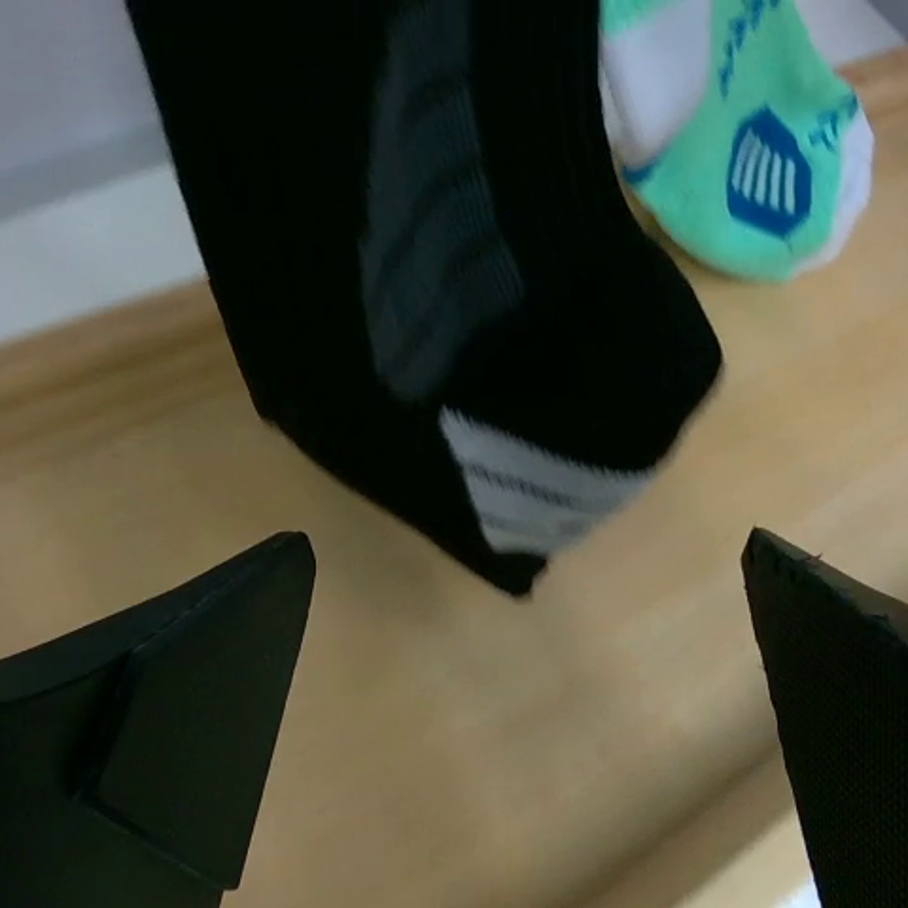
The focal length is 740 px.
In this image, would the wooden tray seen at <487, 748> be right or left of the mint-green sock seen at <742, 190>?
A) left
B) right
A
From what you can see on screen, is the mint-green sock up or down from the wooden tray seen at <487, 748>?
A) up
B) down
A
Would 8 cm of travel straight ahead put the fingertips short of the mint-green sock?
A) Yes
B) No
A
